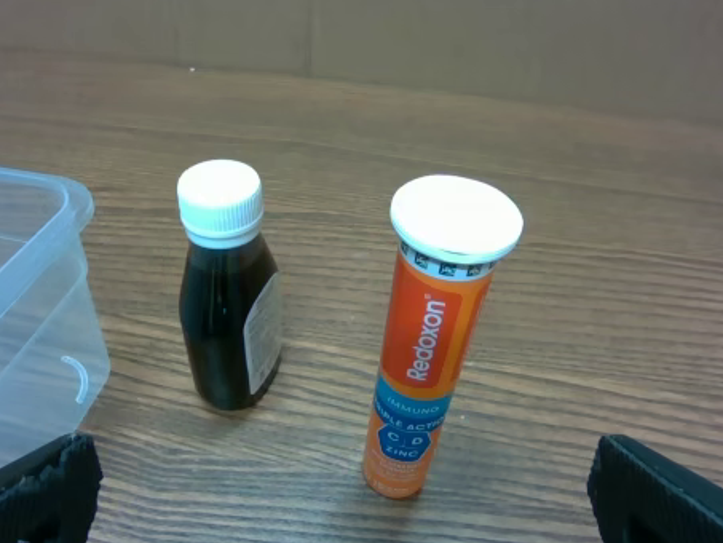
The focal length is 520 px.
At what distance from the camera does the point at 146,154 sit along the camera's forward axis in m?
0.41

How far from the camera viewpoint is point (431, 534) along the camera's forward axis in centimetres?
20.7

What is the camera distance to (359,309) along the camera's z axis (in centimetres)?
30.0

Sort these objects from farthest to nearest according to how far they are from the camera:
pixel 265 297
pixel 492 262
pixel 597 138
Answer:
pixel 597 138, pixel 265 297, pixel 492 262

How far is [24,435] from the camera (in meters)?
0.19

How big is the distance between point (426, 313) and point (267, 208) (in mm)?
254

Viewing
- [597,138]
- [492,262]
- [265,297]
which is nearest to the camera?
[492,262]

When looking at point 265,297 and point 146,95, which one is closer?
point 265,297

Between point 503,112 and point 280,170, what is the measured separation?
25.3cm

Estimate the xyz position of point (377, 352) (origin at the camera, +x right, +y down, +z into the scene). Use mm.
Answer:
(8, 43, 277)

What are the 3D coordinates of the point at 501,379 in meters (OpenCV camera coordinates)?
(0.072, 0.056, 0.270)

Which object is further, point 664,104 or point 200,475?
point 664,104

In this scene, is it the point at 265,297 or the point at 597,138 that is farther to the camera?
the point at 597,138

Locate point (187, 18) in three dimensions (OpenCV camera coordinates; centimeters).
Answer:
(-18.5, -26.8, 54.0)

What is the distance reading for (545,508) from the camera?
0.719 ft

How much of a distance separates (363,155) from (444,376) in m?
0.31

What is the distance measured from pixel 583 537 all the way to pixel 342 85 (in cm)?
47.0

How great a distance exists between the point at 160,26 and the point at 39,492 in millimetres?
582

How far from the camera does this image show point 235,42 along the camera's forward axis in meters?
0.55

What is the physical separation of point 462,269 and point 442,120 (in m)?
0.41

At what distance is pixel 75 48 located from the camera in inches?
22.45

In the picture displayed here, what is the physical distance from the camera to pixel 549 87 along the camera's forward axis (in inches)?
21.68

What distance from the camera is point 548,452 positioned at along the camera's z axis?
240mm
